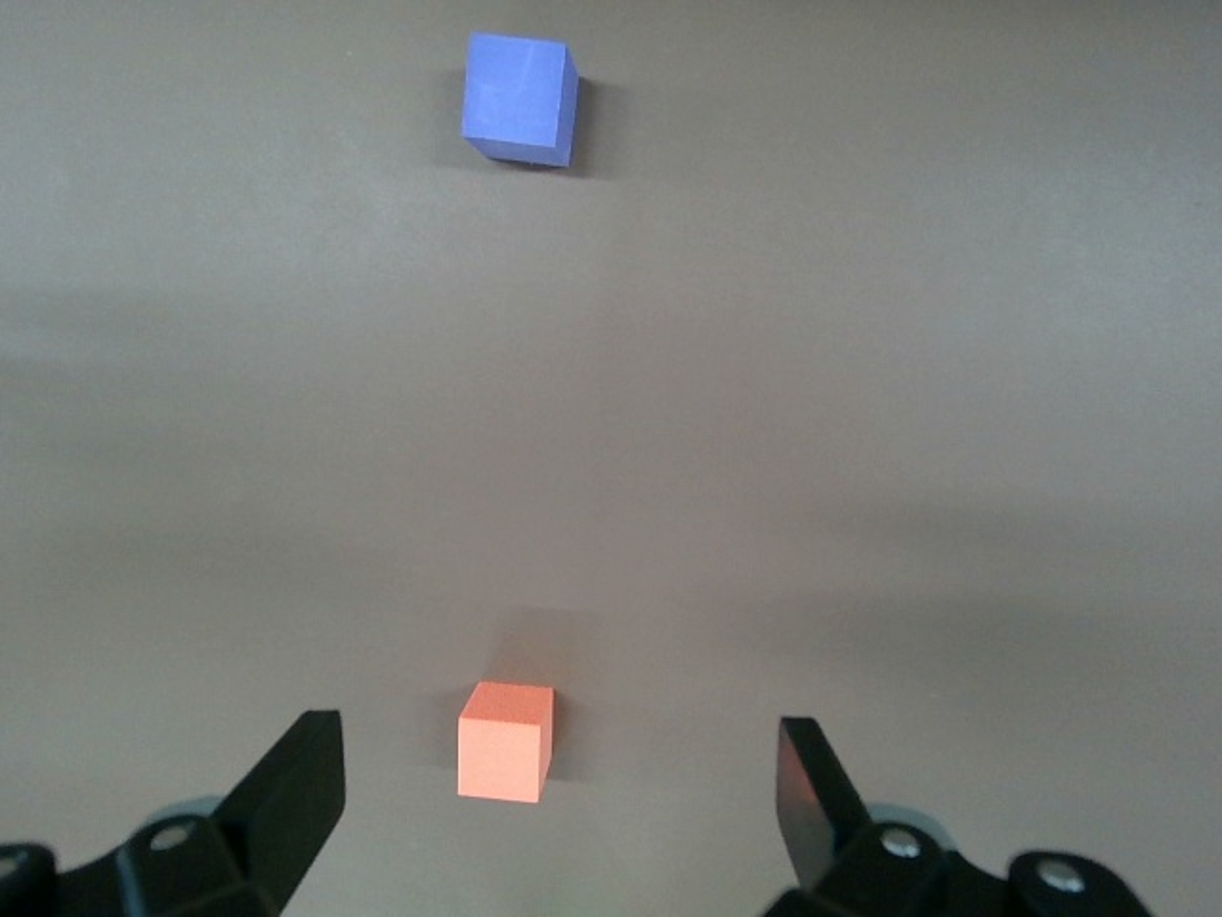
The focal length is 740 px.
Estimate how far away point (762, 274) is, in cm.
51.5
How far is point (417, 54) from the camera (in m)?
0.502
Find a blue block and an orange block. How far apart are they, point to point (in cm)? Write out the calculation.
Blue block: at (520, 104), depth ≈ 44.7 cm
Orange block: at (506, 717), depth ≈ 54.1 cm
Offset in the image plane ≈ 40.5 cm
Depth offset = 54.1 - 44.7 = 9.4 cm
Straight-line distance = √(offset in the image plane² + depth offset²) = √(40.5² + 9.4²) = 41.6 cm
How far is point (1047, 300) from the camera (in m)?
0.505
